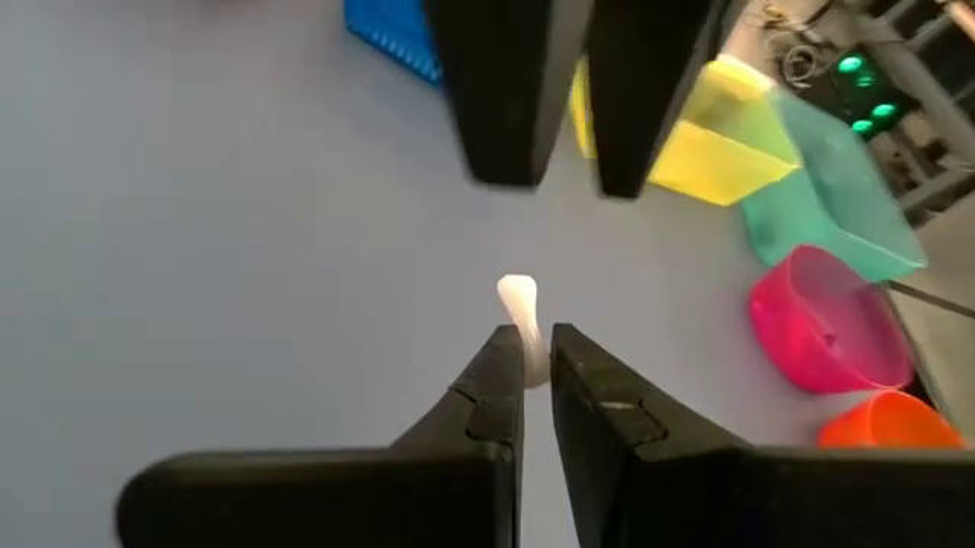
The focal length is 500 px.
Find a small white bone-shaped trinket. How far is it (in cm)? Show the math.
Location: (518, 299)
Endpoints: (513, 274), (544, 383)
Apparent span = √((544 - 513)² + (383 - 274)²) = 113 px
True span ≈ 2.6 cm
Depth = focal length · true span / apparent span = 500 · 2.6 / 113 = 11.5 cm
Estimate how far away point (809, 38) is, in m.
3.460
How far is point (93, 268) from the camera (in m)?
0.209
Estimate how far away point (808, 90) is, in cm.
315.1
